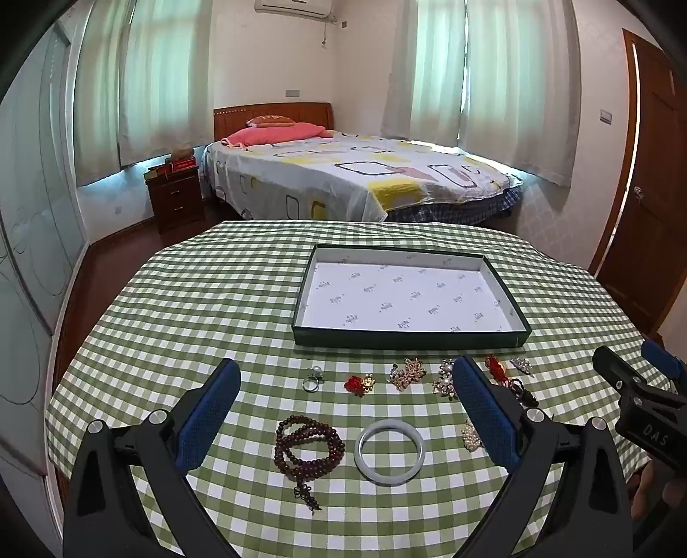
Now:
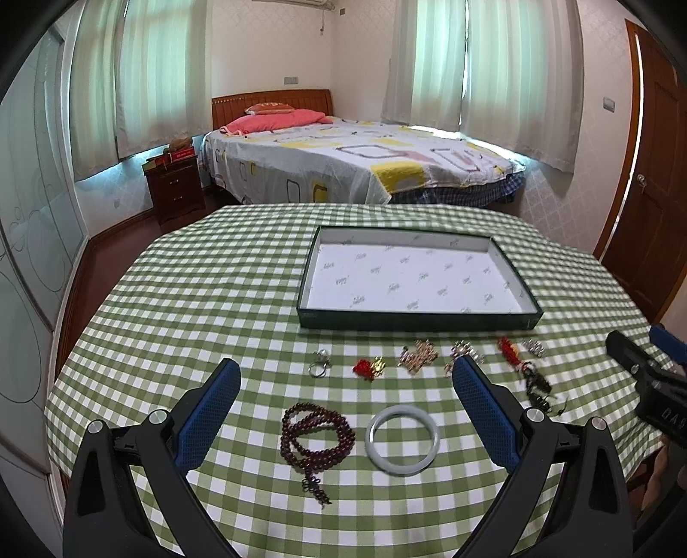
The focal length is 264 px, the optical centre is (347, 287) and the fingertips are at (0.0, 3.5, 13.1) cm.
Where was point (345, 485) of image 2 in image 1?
[334, 493]
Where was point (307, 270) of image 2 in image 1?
[303, 288]
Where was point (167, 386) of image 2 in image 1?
[168, 396]
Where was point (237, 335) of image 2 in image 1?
[235, 350]
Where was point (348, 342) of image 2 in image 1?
[341, 359]
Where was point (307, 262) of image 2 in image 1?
[303, 280]
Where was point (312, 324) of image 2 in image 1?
[306, 341]
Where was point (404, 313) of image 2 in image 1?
[395, 331]
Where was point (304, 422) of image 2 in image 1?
[297, 434]
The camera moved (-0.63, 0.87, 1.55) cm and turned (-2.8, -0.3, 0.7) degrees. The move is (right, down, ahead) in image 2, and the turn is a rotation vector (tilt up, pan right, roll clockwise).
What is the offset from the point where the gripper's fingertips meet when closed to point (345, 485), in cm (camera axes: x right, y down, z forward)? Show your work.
Match in image 1: (334, 493)
Lens distortion: too large to triangulate
Estimated depth ≈ 17.6 cm
Right of the camera ≈ -0.2 cm
Down from the camera ≈ 16.7 cm
Offset = (right, down, depth) − fingertips = (-0.2, 16.7, 17.6) − (0.0, 3.5, 13.1) = (-0.2, 13.2, 4.5) cm
Between the fingers? no
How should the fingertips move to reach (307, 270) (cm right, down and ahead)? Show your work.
Match in image 1: (303, 288)
Lens distortion: small
Corrected for the turn = (303, 288) rotated by (2.8, 0.3, -0.7) degrees = (304, 276)
Shift in y = 276 − 270 = 6 px, too small to triangulate
Estimated depth ≈ 35.4 cm
Right of the camera = (x − centre x) × depth / focal length = (307 − 347) × 35.4 / 264 = -5.4 cm
Down from the camera = (y − centre y) × depth / focal length = (270 − 287) × 35.4 / 264 = -2.3 cm
Offset = (right, down, depth) − fingertips = (-5.4, -2.3, 35.4) − (0.0, 3.5, 13.1) = (-5.4, -5.8, 22.3) cm
Between the fingers? no
